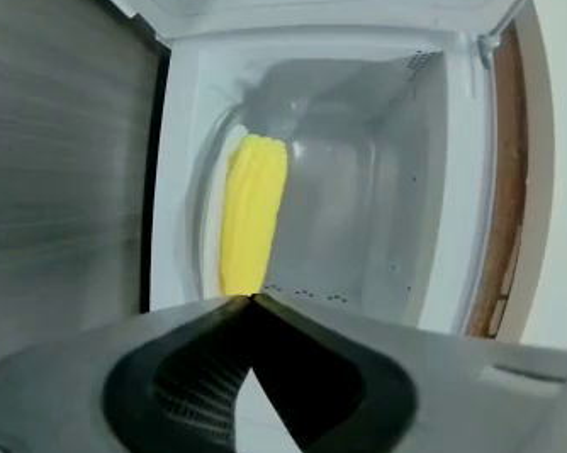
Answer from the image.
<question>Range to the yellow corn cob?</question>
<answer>21.5 cm</answer>
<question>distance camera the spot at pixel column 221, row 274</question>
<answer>22.5 cm</answer>
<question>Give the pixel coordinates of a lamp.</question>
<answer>No lamp in view, so I can't say.</answer>
